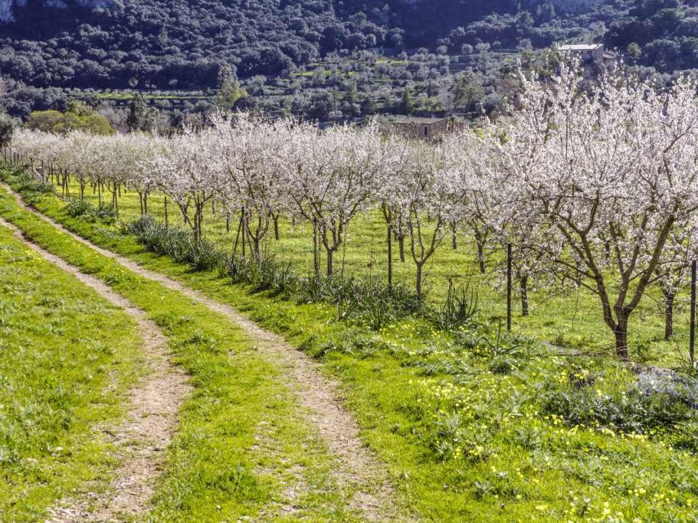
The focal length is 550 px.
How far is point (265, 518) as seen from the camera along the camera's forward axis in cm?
706

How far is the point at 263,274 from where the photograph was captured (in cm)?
1970

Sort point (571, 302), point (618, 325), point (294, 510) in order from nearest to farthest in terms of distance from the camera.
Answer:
point (294, 510) < point (618, 325) < point (571, 302)

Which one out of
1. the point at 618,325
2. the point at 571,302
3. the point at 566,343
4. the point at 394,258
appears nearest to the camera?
the point at 618,325

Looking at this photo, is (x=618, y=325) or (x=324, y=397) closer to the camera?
(x=324, y=397)

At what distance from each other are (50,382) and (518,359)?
9.77 meters

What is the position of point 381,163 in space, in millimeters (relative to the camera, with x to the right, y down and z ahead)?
(1780, -5411, 30390)

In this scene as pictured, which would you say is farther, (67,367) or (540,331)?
(540,331)

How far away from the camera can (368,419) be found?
9.85 meters

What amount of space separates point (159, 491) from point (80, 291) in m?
11.9

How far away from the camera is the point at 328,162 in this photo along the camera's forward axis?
96.9 feet

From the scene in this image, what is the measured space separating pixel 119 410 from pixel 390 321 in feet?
24.3

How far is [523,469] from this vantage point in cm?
773

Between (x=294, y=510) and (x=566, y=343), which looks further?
(x=566, y=343)

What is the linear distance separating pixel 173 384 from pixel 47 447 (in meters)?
3.17

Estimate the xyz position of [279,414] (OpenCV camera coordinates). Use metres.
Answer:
(-1.27, 2.79, 10.08)

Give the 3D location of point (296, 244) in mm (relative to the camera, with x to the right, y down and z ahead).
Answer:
(-3465, -1124, 36834)

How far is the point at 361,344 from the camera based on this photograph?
13.4m

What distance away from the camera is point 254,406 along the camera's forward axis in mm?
10338

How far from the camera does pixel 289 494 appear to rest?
7629mm

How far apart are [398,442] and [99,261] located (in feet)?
56.4

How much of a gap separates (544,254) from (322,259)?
56.9 feet

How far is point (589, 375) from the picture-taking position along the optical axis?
35.9ft
